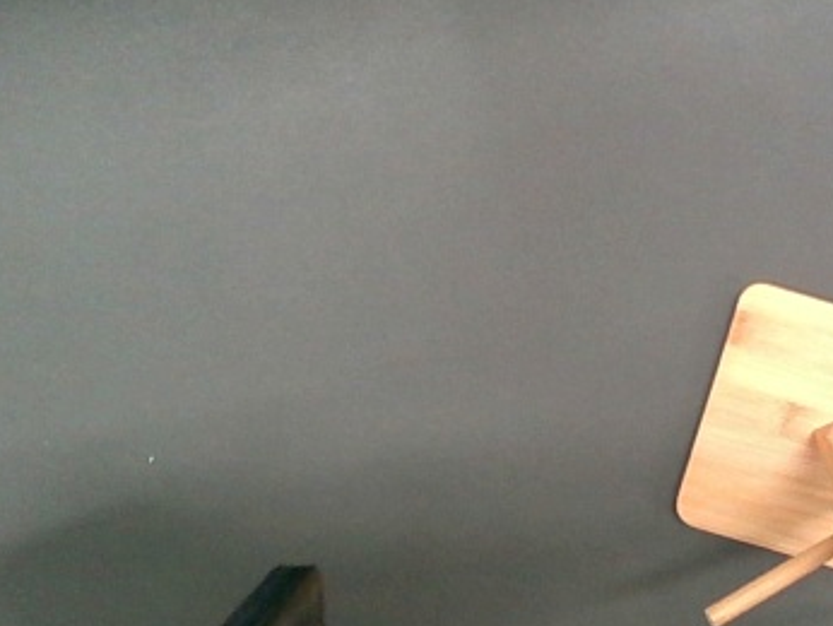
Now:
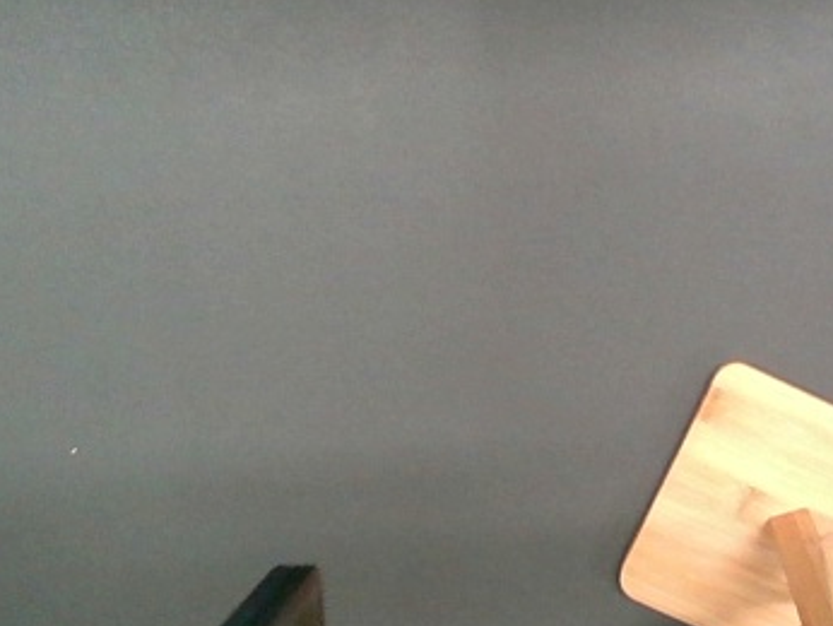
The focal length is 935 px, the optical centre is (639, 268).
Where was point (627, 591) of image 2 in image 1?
[685, 519]
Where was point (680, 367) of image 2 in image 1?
[704, 295]
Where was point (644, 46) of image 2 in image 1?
out of view
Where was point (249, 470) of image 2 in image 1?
[312, 453]
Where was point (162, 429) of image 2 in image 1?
[226, 426]
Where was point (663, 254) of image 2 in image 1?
[669, 187]
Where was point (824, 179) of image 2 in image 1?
[818, 88]
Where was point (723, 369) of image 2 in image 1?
[746, 292]
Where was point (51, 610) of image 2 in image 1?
[157, 606]
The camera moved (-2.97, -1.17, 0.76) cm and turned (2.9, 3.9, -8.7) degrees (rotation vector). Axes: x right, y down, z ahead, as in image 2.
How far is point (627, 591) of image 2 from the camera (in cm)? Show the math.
Same point in image 1: (685, 519)
Lens distortion: small
Corrected for the turn = (685, 519) rotated by (-2.9, -3.9, 8.7) degrees = (579, 570)
Shift in x = 579 − 627 = -48 px
Pixels from centre = 579 − 639 = -60 px
Depth = (focal length × move right − pixels from centre × move ahead) / shift = (935 × (-2.97) − (-60) × 0.76) / (-48) = (-2776.95 − (-45.6)) / (-48) = -2731.35 / (-48) = 56.9 cm
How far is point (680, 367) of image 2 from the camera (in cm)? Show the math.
Same point in image 1: (704, 295)
Lens distortion: small
Corrected for the turn = (704, 295) rotated by (-2.9, -3.9, 8.7) degrees = (632, 347)
Shift in x = 632 − 680 = -48 px
Pixels from centre = 632 − 639 = -7 px
Depth = (focal length × move right − pixels from centre × move ahead) / shift = (935 × (-2.97) − (-7) × 0.76) / (-48) = (-2776.95 − (-5.32)) / (-48) = -2771.63 / (-48) = 57.7 cm
